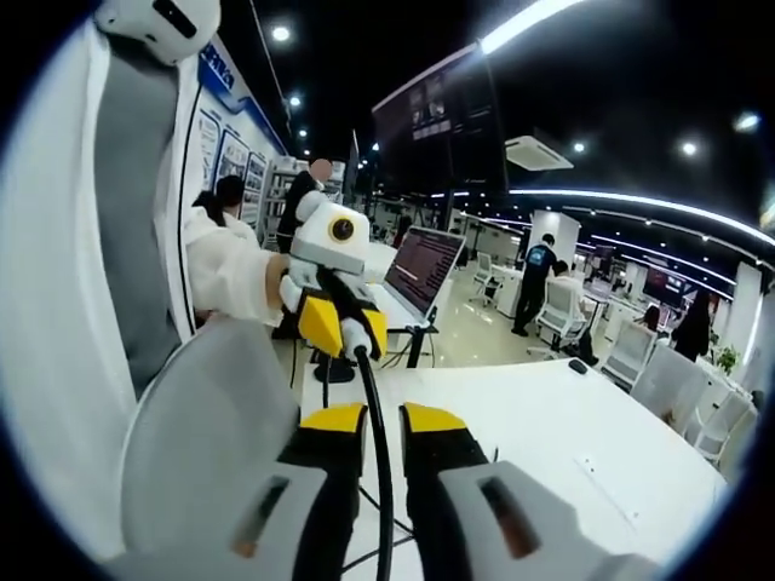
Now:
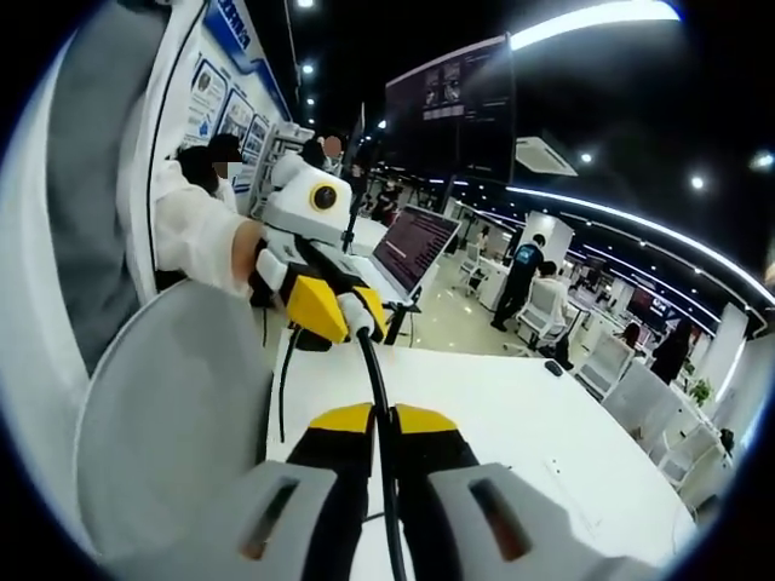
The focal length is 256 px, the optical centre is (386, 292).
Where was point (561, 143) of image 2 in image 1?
[553, 137]
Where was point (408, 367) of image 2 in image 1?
[433, 386]
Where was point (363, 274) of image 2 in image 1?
[378, 299]
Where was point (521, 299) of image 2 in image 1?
[538, 301]
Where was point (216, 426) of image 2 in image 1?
[247, 463]
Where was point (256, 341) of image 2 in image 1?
[280, 377]
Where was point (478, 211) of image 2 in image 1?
[484, 219]
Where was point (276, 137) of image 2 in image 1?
[275, 172]
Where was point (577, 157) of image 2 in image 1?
[570, 149]
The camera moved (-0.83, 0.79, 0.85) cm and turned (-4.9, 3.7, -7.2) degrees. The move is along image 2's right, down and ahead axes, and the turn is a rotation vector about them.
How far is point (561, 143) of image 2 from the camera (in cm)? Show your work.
In image 1: (553, 137)
Lens distortion: too large to triangulate
Estimated depth ≈ 228.0 cm
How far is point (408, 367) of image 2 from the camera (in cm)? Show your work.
In image 1: (433, 386)
Lens distortion: small
With the camera's turn undone = (433, 386) rotated by (4.9, -3.7, 7.2) degrees = (405, 365)
Parallax in x = 405 − 408 = -3 px, too small to triangulate
Estimated depth ≈ 65.9 cm
